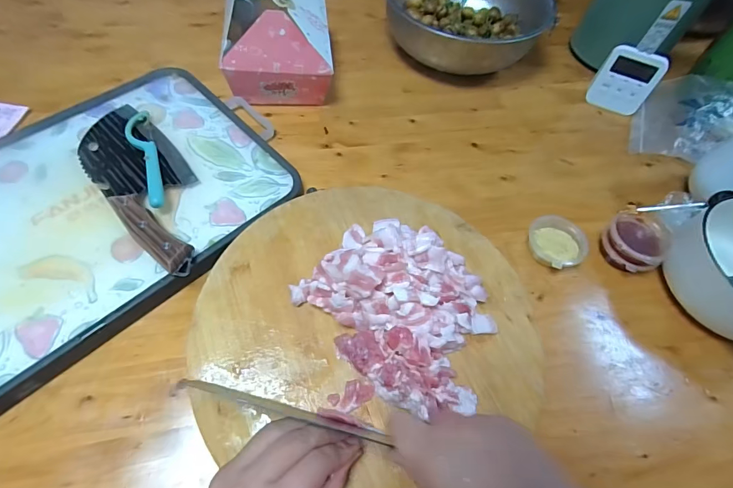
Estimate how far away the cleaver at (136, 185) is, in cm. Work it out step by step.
Endpoints: (87, 130), (189, 273)
Physical size ≈ 19.3 cm
Apparent size = √((189 - 87)² + (273 - 130)²) = 176 px
Focal length ≈ 390 px
Distance from the camera = focal length × physical size / apparent size = 390 × 19.3 / 176 = 42.8 cm
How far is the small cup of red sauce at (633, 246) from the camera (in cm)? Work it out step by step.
Endpoints: (599, 242), (667, 242)
Physical size ≈ 7.6 cm
Apparent size = 667 - 599 = 68 px
Distance from the camera = focal length × physical size / apparent size = 390 × 7.6 / 68 = 43.6 cm
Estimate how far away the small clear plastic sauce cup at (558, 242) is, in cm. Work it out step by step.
Endpoints: (528, 242), (588, 242)
Physical size ≈ 6.8 cm
Apparent size = 588 - 528 = 60 px
Distance from the camera = focal length × physical size / apparent size = 390 × 6.8 / 60 = 44.2 cm
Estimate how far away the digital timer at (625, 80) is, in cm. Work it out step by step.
Endpoints: (645, 52), (606, 110)
Physical size ≈ 10.1 cm
Apparent size = √((645 - 606)² + (110 - 52)²) = 70 px
Distance from the camera = focal length × physical size / apparent size = 390 × 10.1 / 70 = 56.3 cm
